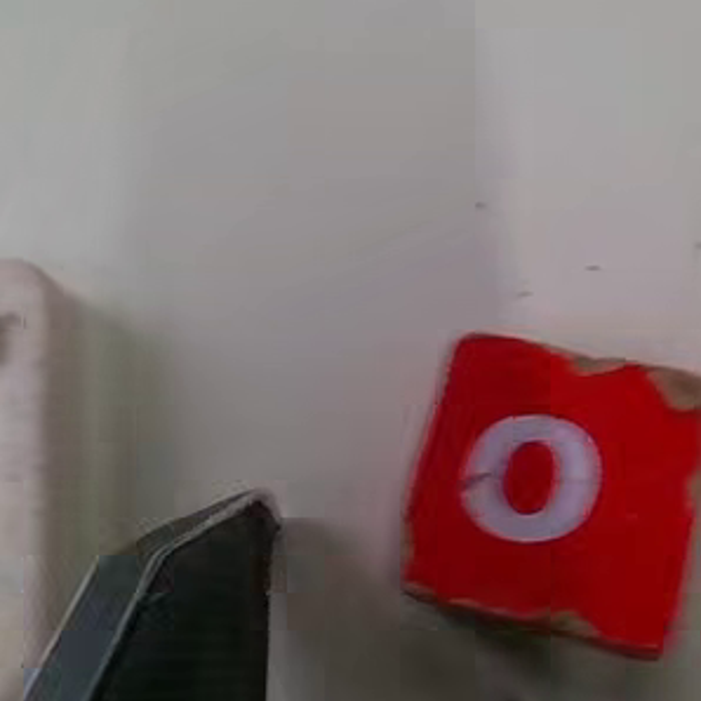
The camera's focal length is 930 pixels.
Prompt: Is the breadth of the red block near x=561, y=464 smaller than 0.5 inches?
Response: No.

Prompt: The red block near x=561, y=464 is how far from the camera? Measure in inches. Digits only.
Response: 3.8

